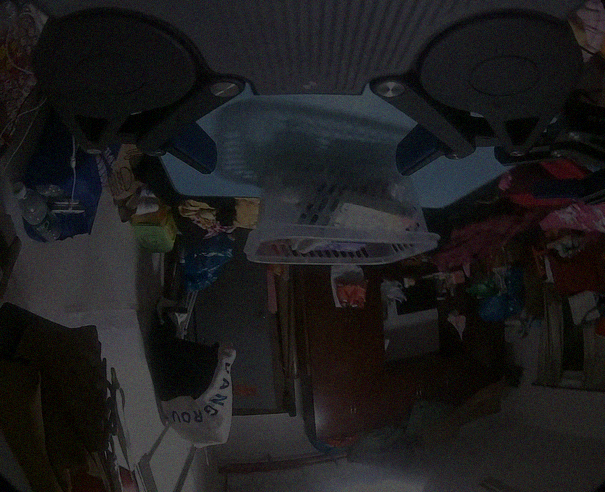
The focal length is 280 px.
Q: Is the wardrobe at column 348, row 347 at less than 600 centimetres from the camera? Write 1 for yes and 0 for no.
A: 1
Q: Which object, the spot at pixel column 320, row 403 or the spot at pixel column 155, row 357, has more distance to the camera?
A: The spot at pixel column 320, row 403
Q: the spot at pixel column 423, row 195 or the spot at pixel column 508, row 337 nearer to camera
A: The spot at pixel column 423, row 195
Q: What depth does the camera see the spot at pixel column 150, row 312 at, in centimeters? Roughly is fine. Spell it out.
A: One hundred thirty-five centimetres
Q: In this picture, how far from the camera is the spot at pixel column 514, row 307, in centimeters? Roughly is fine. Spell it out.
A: Two hundred seventy-two centimetres
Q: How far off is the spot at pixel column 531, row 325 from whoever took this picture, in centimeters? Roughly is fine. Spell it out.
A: Two hundred seventy-four centimetres
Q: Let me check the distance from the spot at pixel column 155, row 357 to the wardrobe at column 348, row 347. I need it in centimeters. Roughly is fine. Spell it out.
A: One hundred eighty-eight centimetres
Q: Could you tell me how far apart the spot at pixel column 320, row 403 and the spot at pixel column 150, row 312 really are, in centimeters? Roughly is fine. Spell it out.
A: One hundred eighty-nine centimetres
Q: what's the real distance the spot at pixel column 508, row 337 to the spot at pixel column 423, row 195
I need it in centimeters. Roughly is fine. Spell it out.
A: Three hundred ninety-three centimetres
